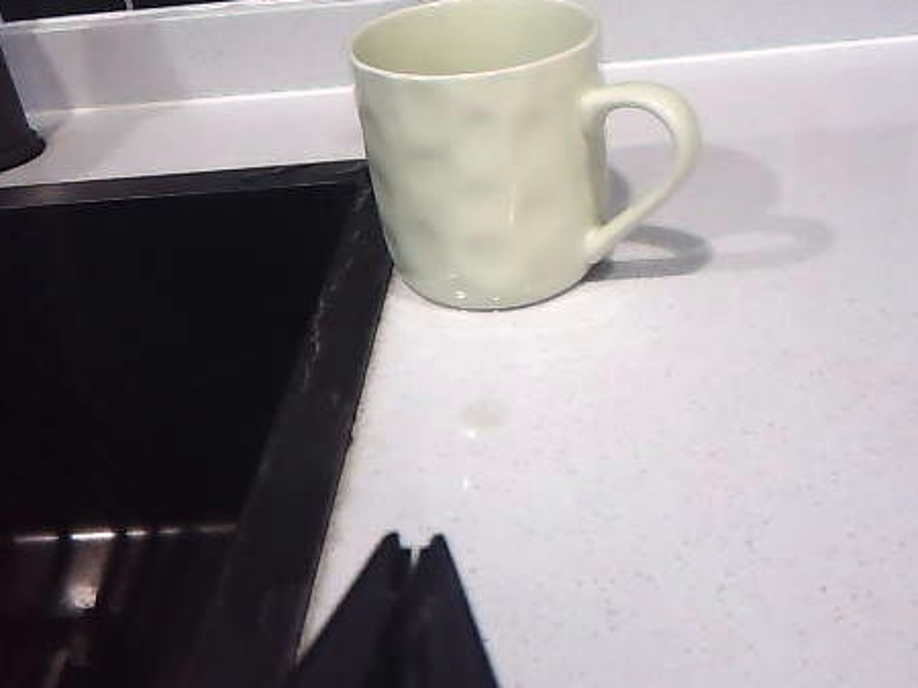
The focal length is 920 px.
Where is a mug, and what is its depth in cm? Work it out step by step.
Location: (474, 154)
Endpoints: (371, 178), (689, 107)
Size in pixels = sqrt((689 - 371)^2 + (178 - 107)^2) = 326 px
True size ≈ 11.3 cm
Depth = focal length * true size / size in pixels = 920 * 11.3 / 326 = 31.9 cm
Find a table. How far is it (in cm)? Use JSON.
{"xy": [829, 399], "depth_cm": 27.5}
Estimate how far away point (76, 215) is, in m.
0.438
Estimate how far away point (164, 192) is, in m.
0.434
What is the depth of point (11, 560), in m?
0.377
